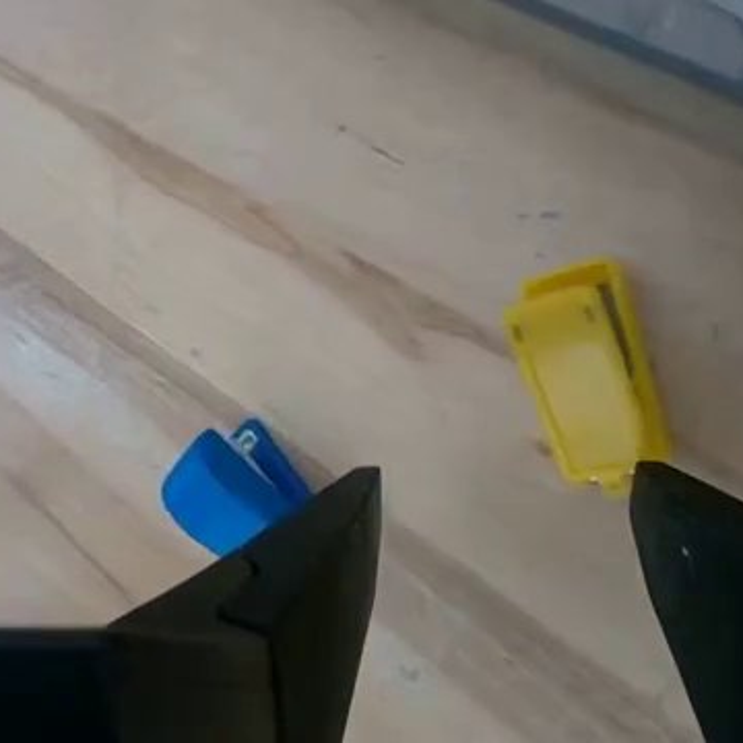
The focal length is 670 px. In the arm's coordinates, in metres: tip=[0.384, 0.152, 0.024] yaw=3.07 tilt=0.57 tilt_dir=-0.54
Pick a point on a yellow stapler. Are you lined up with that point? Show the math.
Yellow stapler: pixel (589, 372)
Where the gripper would land: (558, 457)
Offset right in the image: about 0.012 m
Offset up in the image: about 0.019 m
Image right, in the arm's axes = (cos(yaw), sin(yaw)) = (cos(3.07), sin(3.07)) = (-0.997, 0.072)
Image up, in the arm's axes = (-sin(yaw), cos(yaw)) = (-0.072, -0.997)
Move = offset right * image right + offset up * image up = 0.012 * (-0.997, 0.072) + 0.019 * (-0.072, -0.997) = (-0.013, -0.018) m
Goal = tip + move = (0.384, 0.152) + (-0.013, -0.018) = (0.371, 0.134) m
Length of the move = sqrt((-0.013)^2 + (-0.018)^2) = 0.022 m
Lined up (within 0.02 m)? 0.022 >= 0.02, so no
